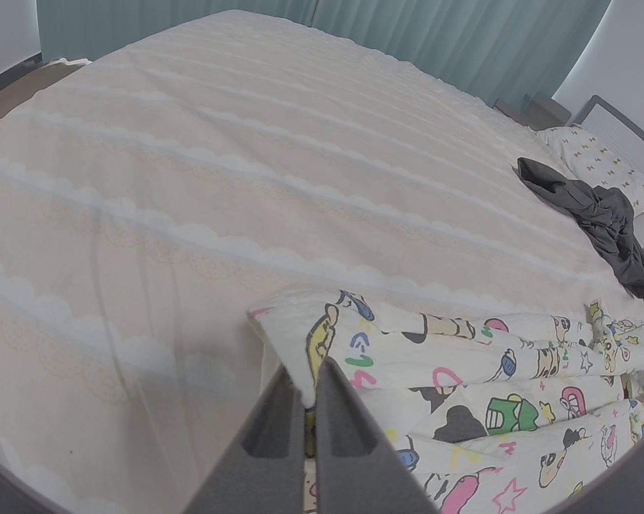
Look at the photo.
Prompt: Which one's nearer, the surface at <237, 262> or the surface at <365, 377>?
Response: The nearer one is the surface at <365, 377>.

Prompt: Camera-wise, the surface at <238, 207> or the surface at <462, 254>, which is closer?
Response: Should be the surface at <238, 207>.

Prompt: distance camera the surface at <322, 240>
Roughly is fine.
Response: I'd estimate 18 centimetres.

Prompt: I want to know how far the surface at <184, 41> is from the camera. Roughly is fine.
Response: The depth is 36 centimetres.

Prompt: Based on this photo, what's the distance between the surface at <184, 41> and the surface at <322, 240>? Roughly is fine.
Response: They're about 51 centimetres apart.

